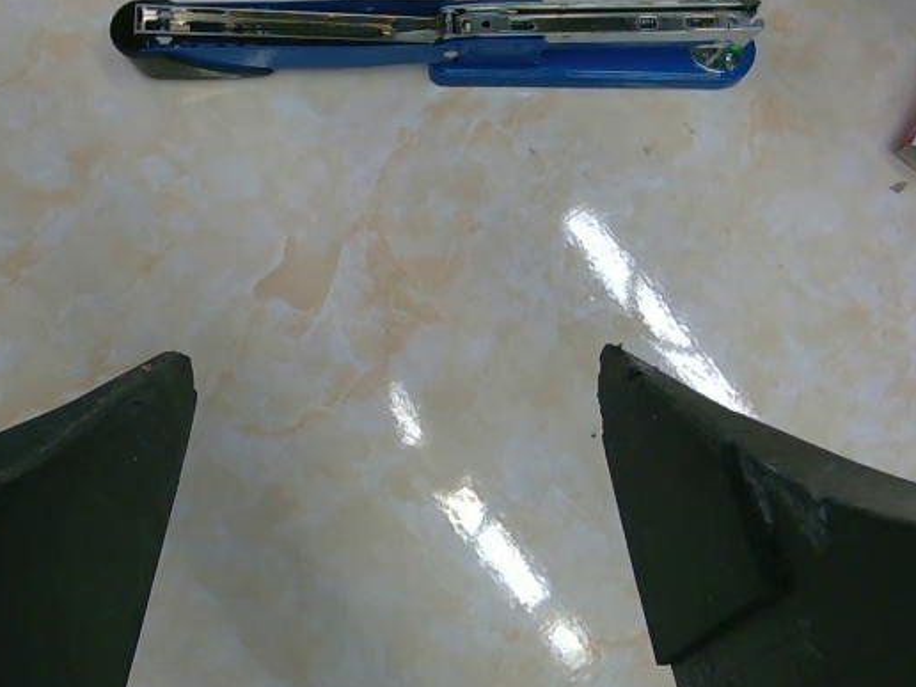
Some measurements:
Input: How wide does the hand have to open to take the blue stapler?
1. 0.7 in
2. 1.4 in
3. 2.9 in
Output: 2.
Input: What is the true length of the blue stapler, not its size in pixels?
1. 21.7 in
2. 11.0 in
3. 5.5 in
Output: 2.
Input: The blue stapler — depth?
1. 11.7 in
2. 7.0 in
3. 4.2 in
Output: 1.
